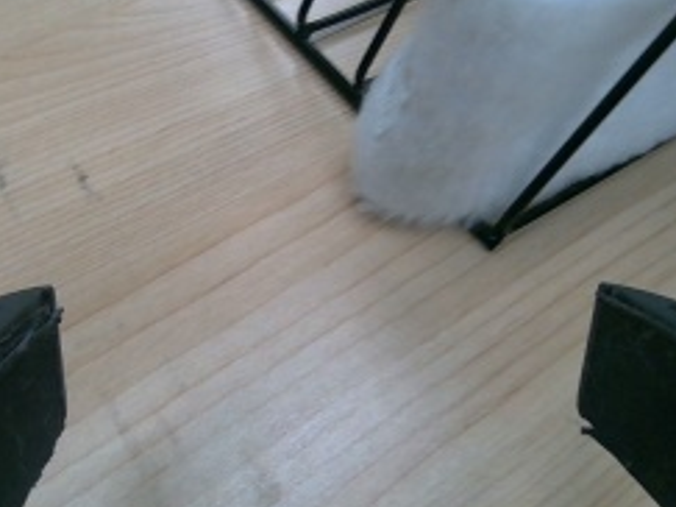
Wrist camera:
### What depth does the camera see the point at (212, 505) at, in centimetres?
About 13.1 centimetres

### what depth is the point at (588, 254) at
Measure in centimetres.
About 17.8 centimetres

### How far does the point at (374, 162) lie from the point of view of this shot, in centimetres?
About 16.2 centimetres

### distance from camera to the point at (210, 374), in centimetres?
About 14.6 centimetres

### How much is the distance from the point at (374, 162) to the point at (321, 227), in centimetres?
About 2.4 centimetres

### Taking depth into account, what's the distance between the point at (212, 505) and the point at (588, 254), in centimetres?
About 12.1 centimetres

